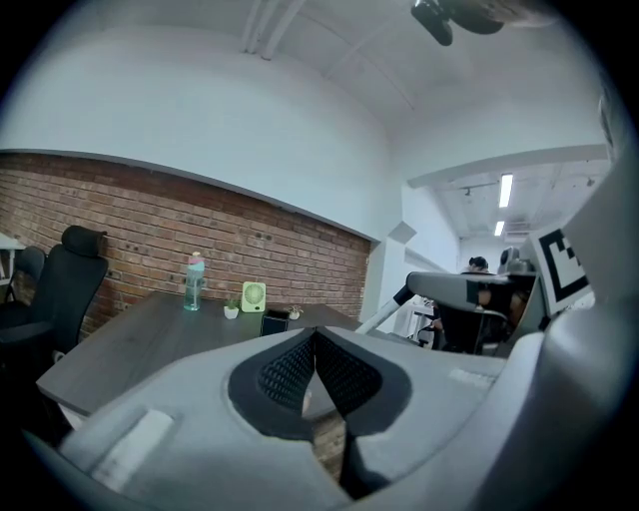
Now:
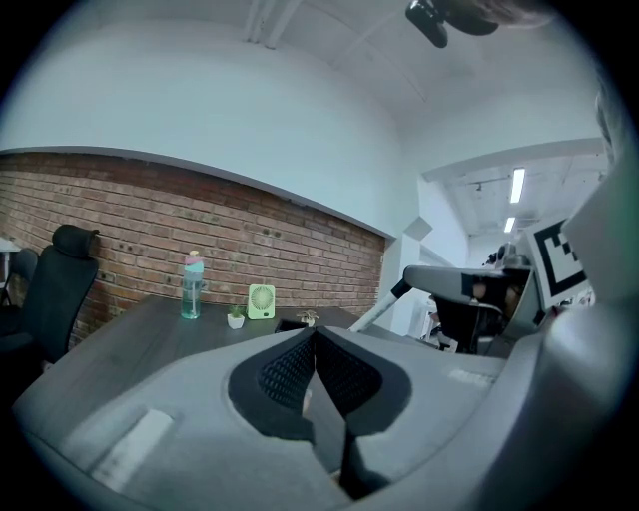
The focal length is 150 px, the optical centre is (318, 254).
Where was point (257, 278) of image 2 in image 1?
[250, 277]
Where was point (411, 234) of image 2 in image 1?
[395, 237]
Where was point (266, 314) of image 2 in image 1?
[257, 308]
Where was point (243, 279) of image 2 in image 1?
[237, 278]
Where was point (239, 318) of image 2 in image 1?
[233, 310]
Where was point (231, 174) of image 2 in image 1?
[228, 184]
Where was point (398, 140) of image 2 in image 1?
[387, 147]
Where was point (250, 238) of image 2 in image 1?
[244, 240]
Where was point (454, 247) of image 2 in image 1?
[444, 249]
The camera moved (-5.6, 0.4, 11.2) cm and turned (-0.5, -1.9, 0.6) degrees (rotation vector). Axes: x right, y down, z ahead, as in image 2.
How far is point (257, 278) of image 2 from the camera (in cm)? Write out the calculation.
Match in image 1: (250, 277)
Lens distortion: small
With the camera's turn undone = (250, 277) rotated by (0.5, 1.9, -0.6) degrees = (256, 276)
Disparity in y = 276 - 278 = -2 px, too small to triangulate
Depth ~ 84.1 cm
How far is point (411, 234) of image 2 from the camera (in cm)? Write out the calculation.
Match in image 1: (395, 237)
Lens distortion: too large to triangulate
Depth ~ 136.0 cm
